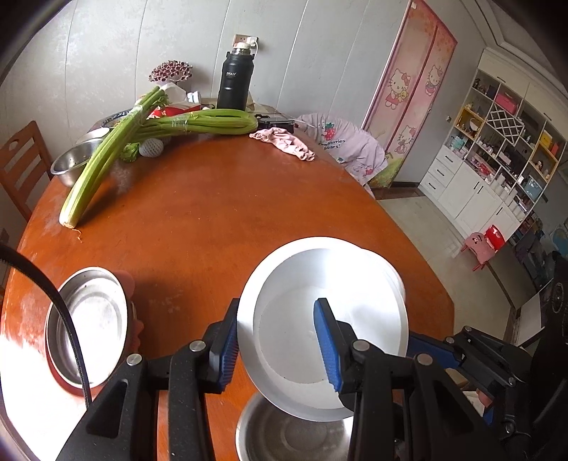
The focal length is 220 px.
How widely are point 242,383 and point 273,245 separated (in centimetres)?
20.6

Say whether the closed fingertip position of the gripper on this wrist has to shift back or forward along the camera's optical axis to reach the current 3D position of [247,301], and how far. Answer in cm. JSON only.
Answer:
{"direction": "back", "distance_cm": 2.5}

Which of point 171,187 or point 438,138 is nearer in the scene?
point 171,187

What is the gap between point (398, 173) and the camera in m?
2.202

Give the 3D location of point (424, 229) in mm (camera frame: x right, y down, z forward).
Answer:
(1596, -207, 2054)

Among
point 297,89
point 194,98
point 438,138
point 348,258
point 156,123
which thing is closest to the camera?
point 348,258

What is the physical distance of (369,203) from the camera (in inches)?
19.33

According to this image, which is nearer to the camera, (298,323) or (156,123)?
(298,323)

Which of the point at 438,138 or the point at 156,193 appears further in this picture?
the point at 438,138

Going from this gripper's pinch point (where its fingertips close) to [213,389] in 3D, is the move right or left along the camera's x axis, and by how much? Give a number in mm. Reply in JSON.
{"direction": "left", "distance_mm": 25}

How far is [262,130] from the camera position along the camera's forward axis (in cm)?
56.8

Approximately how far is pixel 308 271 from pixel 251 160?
1.415ft

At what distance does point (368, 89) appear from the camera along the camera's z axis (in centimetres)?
117.5

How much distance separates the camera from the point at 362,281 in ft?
0.461

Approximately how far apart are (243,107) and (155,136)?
0.343 m

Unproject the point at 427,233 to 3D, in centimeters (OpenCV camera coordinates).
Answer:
(161.2, -16.2, 202.1)

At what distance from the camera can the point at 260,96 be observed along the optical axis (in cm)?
99.5

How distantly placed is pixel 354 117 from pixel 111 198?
1.607 m

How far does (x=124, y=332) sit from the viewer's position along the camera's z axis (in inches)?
5.91

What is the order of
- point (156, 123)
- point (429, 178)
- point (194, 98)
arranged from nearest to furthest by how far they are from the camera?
point (156, 123), point (194, 98), point (429, 178)

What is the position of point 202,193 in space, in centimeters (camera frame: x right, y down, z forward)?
(-14.8, -10.3, 38.0)

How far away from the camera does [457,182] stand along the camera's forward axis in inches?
81.84

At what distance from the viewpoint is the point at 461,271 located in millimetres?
1792

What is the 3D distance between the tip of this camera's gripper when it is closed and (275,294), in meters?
0.013

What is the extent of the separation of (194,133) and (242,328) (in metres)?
0.561

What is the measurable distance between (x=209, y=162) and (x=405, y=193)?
2763mm

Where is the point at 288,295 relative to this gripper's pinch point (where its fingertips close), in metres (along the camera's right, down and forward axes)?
(0.005, -0.001, 0.020)
